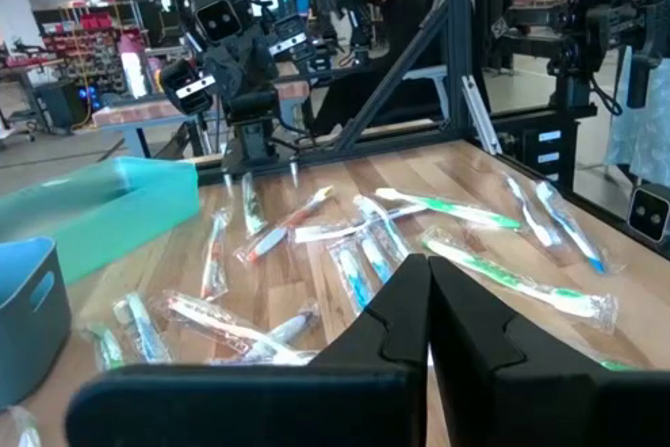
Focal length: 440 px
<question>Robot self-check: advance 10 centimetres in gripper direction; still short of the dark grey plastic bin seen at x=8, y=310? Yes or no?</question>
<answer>Yes.</answer>
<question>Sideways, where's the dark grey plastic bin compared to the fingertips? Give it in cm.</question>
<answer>Left by 27 centimetres.</answer>
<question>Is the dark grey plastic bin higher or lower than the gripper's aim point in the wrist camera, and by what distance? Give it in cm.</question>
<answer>Down by 12 centimetres.</answer>
